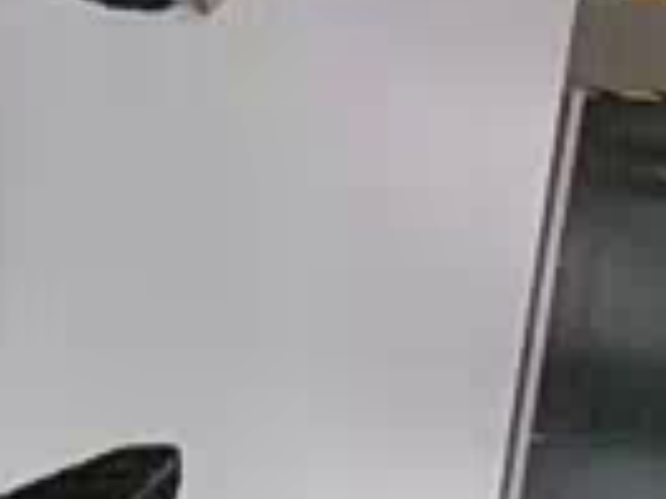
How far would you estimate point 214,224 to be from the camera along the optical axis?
0.37 metres

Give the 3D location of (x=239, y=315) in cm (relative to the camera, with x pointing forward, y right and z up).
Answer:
(38.2, -2.8, -2.2)

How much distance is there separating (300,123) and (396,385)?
0.454 feet

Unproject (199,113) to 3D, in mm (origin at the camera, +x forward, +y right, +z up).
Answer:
(355, -39, 42)

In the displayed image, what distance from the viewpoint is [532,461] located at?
326.9 centimetres

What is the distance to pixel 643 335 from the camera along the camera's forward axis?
13.999ft

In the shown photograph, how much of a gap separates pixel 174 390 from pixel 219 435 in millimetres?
31

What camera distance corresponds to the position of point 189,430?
365 millimetres

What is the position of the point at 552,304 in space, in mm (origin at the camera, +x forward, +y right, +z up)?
(3259, 664, -168)

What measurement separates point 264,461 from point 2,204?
0.492 ft

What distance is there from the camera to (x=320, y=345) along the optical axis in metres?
0.43

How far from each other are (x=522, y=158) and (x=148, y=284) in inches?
11.64

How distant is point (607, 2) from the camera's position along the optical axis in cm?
235.2

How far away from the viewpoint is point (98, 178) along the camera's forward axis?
0.32 metres

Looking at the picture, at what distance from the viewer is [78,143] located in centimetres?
31.3

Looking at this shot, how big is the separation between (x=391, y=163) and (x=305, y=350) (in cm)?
9.2

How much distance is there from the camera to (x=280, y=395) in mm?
409
